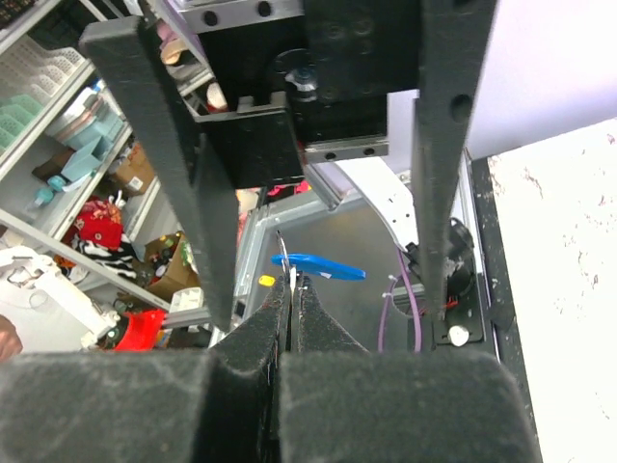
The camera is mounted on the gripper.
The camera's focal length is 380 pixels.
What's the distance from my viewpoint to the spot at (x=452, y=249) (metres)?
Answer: In this image, the depth of the spot at (x=452, y=249) is roughly 0.493 m.
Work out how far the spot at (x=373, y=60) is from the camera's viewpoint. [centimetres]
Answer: The distance between the lens and the spot at (x=373, y=60) is 14.3 cm.
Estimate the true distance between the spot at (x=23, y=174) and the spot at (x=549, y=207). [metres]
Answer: As the crow flies, the spot at (x=23, y=174) to the spot at (x=549, y=207) is 2.419 m.
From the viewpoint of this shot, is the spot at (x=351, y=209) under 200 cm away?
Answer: Yes.
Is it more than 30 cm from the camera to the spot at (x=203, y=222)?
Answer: No.
